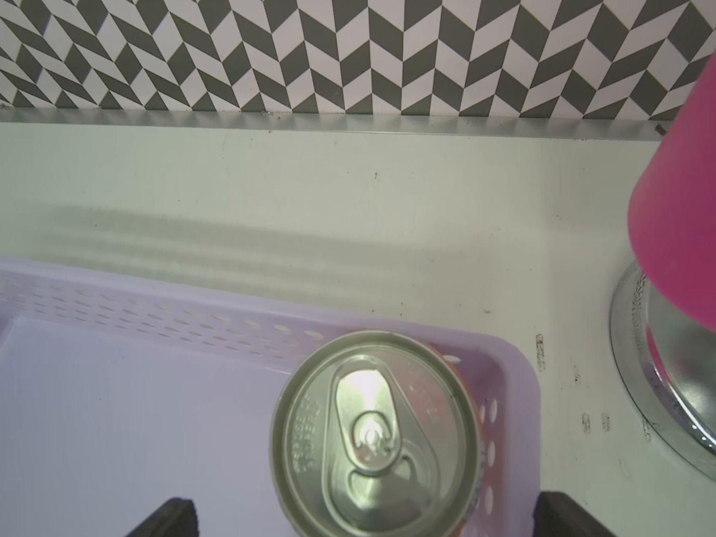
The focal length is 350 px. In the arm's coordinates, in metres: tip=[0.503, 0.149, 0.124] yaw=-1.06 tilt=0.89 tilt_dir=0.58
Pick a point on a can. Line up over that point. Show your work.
Can: at (376, 447)
Going straight down, the gripper lands at: (359, 510)
Gap right in the picture ≈ 0.005 m
Gap up in the picture ≈ 0.015 m
Picture right, in the arm's axes = (cos(yaw), sin(yaw)) = (cos(-1.06), sin(-1.06)) = (0.489, -0.872)
Picture up, in the arm's axes = (-sin(yaw), cos(yaw)) = (0.872, 0.489)
Move = gap right × picture right + gap up × picture up = 0.005 × (0.489, -0.872) + 0.015 × (0.872, 0.489) = (0.016, 0.003) m
Target = tip + move = (0.503, 0.149) + (0.016, 0.003) = (0.519, 0.152) m
Length of the move = √(0.016² + 0.003²) = 0.016 m
Lined up to begin with (within 0.02 m)? 0.016 < 0.02, so yes
